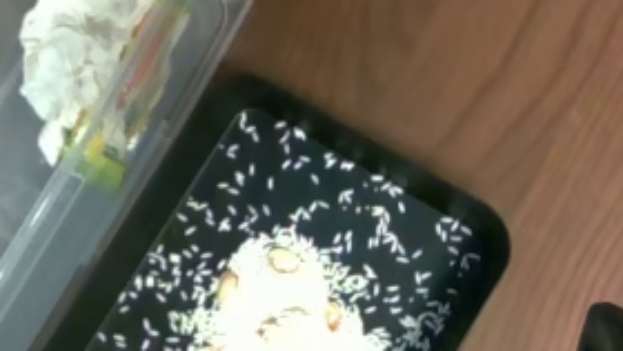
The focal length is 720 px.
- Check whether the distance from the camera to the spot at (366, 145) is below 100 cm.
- yep
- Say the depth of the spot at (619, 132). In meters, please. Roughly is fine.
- 0.43 m
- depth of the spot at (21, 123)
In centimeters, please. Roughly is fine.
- 46 cm
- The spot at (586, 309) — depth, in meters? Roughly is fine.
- 0.41 m
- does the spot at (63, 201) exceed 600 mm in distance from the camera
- nope
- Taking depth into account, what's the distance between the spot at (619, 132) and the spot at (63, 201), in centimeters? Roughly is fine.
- 31 cm
